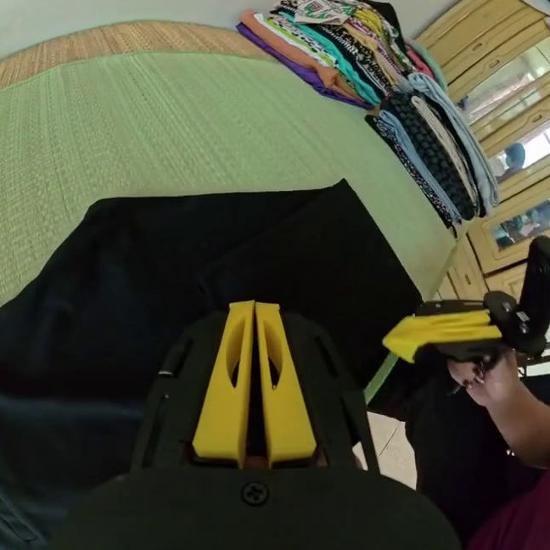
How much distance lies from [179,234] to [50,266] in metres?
0.139

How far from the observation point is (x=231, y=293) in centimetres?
24.7

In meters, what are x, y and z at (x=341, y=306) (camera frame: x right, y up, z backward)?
(0.091, -0.041, -0.316)

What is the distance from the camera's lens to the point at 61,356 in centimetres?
14.4

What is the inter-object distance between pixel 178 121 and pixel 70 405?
16.37 inches

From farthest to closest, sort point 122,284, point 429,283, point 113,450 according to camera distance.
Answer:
1. point 429,283
2. point 122,284
3. point 113,450

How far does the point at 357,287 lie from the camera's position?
13.33 inches

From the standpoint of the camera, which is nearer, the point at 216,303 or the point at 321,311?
the point at 216,303

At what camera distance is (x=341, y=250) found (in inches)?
13.77

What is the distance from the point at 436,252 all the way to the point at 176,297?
680 millimetres

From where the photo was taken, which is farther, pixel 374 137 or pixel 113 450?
pixel 374 137

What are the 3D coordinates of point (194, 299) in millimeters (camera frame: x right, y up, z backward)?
(-80, -23, -227)

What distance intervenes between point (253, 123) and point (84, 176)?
320mm

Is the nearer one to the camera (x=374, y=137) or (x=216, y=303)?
(x=216, y=303)

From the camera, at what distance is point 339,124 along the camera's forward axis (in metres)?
0.624

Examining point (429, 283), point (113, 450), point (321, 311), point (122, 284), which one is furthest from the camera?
point (429, 283)

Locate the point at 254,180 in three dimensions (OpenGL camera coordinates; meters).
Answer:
(-0.030, 0.147, -0.357)

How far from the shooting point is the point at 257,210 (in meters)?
0.322

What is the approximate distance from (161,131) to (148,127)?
0.071 feet

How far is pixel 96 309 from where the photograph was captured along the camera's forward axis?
0.177 metres

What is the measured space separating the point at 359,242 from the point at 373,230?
0.048 meters

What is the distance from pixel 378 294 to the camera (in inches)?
13.84

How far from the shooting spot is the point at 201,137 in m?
0.344
